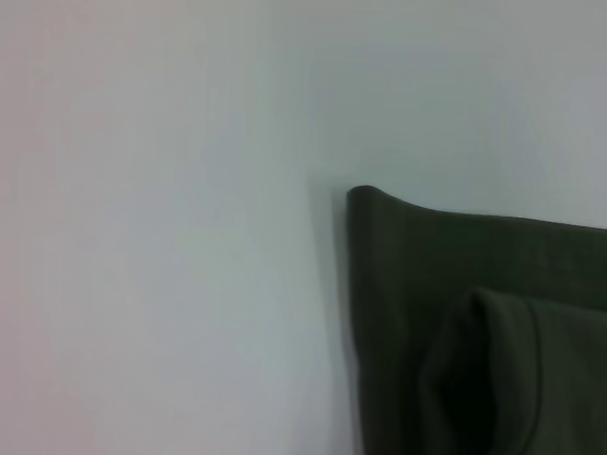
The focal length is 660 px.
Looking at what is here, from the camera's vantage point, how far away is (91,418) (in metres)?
0.182

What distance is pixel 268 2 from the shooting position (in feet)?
0.875

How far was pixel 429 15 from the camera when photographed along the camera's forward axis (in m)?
0.304

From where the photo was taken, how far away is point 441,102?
0.287 m

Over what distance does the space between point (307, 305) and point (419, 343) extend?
0.140 ft

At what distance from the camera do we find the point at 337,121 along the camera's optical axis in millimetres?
259

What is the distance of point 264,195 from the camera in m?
0.232

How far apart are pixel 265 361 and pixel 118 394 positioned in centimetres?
4.6

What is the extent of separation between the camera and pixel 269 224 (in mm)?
229

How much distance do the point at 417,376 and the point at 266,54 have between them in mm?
132

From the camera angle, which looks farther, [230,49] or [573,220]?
[573,220]

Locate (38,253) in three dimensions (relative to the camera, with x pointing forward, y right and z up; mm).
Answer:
(193, -76, -7)

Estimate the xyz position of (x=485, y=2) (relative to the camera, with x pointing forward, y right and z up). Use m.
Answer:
(0.325, 0.087, 0.108)

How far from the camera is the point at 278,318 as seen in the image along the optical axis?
217 millimetres

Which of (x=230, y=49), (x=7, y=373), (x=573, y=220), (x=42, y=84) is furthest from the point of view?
(x=573, y=220)

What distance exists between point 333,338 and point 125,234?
0.248 ft

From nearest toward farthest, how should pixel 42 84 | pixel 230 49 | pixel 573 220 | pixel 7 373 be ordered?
1. pixel 7 373
2. pixel 42 84
3. pixel 230 49
4. pixel 573 220

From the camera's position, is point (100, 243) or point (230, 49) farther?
point (230, 49)

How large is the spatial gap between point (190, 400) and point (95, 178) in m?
0.074

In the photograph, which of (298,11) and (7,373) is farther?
(298,11)

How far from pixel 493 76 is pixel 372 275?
5.06 inches

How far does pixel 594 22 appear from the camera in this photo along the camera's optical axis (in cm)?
35.7

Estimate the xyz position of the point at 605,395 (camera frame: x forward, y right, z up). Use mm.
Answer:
(239, 108, -60)
